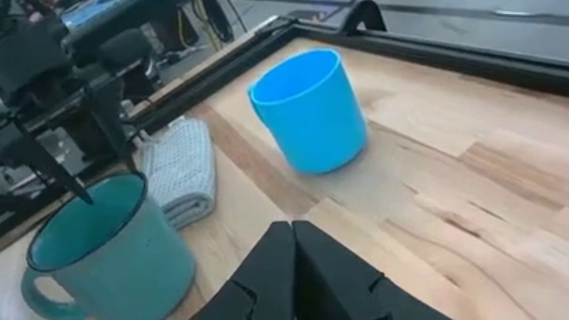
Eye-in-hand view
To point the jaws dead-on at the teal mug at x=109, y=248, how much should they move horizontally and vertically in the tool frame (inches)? left 4.2 in and down 4.7 in
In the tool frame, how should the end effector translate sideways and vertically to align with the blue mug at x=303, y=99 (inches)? right 1.5 in and down 1.2 in
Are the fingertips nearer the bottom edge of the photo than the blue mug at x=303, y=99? yes
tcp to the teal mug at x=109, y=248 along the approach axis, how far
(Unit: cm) roughly 18.6 cm
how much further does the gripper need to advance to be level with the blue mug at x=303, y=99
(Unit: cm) roughly 27.5 cm
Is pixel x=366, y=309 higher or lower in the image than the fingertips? lower
